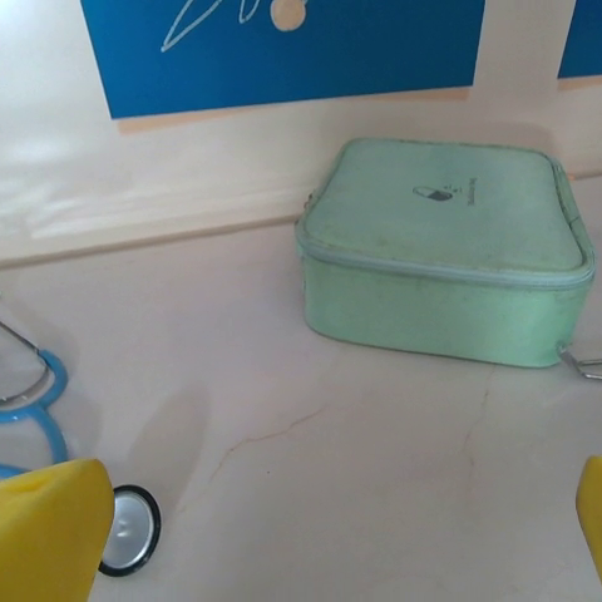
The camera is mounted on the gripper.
**Question:** Does a rightward nudge carry the blue stethoscope toward the centre or away from the centre of the image?
**Answer:** Toward the centre.

**Question:** Which side of the photo is the blue stethoscope not on, left or right?
**Answer:** Right.

